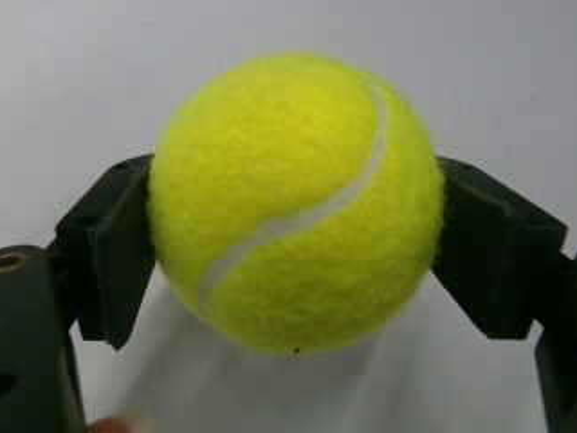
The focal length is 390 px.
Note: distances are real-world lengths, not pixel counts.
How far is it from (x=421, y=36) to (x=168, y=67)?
131 mm

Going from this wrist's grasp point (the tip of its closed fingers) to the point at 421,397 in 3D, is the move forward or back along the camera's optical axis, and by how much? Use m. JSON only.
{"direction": "forward", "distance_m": 0.020}

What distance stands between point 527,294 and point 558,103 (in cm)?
16.5

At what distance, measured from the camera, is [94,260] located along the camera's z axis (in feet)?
0.235

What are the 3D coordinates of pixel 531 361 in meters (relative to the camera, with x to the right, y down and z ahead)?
(0.084, 0.050, 0.140)

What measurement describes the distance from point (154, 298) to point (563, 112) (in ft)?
0.686

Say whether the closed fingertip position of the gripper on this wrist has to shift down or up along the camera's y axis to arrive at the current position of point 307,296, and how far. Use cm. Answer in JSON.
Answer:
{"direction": "down", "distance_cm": 2.0}

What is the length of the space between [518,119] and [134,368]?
19.7cm

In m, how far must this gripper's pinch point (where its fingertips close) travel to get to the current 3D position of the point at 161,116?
0.078

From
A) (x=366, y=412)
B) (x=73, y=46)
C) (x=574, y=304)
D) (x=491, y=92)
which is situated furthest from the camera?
(x=491, y=92)

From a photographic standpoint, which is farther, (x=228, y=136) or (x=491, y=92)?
(x=491, y=92)

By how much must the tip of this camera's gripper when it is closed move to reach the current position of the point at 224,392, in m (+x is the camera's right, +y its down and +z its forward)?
(-0.017, 0.057, 0.009)

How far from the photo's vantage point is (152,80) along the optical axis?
16.4 cm

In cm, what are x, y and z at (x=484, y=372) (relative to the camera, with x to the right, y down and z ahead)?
(6.5, 5.2, 13.5)

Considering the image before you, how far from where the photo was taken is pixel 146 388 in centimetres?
11.3

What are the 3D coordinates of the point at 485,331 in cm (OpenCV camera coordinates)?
(4.2, 2.5, 8.7)

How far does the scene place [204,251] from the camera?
0.079 metres

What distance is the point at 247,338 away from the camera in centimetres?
8.4

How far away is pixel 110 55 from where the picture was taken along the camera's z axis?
0.544 feet

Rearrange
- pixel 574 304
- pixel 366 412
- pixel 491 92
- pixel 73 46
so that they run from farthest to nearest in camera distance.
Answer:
1. pixel 491 92
2. pixel 73 46
3. pixel 366 412
4. pixel 574 304

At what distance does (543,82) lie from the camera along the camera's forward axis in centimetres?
20.9

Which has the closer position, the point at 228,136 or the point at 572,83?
the point at 228,136

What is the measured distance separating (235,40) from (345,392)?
0.156m

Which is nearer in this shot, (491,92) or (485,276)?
(485,276)

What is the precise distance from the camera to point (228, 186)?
0.075m

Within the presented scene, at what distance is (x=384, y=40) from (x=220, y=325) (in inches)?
6.87

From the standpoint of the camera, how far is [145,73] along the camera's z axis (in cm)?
16.5
